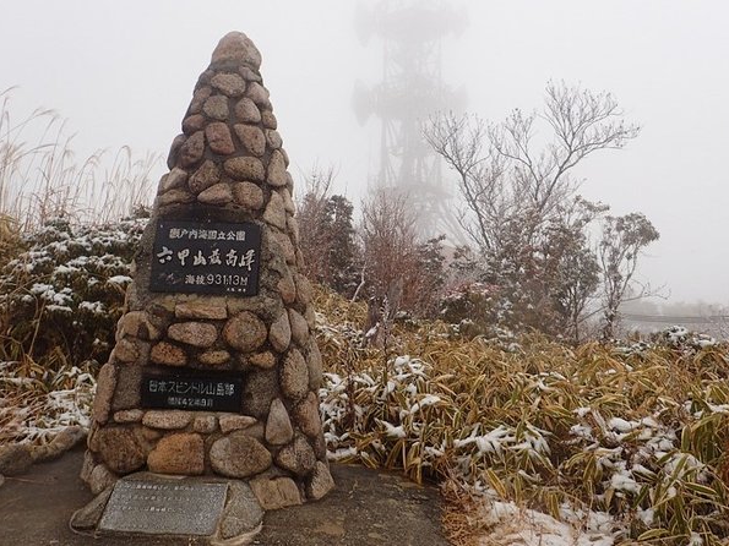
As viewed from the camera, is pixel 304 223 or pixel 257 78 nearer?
pixel 257 78

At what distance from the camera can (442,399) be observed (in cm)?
348

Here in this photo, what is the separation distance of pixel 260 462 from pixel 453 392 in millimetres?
1585

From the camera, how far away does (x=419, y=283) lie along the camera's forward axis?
7021mm

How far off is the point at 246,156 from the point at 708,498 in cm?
292

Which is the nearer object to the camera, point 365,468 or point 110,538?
point 110,538

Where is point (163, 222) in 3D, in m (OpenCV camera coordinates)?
(-1.07, -0.27, 2.73)

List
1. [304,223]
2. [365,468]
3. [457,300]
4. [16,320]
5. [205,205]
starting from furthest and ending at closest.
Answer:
[304,223], [457,300], [16,320], [365,468], [205,205]

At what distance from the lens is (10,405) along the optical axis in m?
3.54

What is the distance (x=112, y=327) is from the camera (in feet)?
14.1

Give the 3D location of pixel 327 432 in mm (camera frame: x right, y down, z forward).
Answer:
(-256, 1119, 3587)

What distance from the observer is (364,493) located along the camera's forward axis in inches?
112

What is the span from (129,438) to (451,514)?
5.53 ft

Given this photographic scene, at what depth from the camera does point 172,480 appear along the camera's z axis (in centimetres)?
248

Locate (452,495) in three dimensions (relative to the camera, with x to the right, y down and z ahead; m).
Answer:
(0.50, 1.25, 2.89)

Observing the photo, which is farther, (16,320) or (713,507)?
(16,320)

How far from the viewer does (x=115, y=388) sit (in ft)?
8.62

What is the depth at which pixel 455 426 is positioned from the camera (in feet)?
10.8

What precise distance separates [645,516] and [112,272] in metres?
4.23

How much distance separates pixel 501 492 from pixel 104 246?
3.84 meters

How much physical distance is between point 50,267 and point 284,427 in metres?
2.97

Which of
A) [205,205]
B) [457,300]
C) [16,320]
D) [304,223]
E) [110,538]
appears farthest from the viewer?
[304,223]

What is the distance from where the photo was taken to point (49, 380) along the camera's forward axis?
401 cm
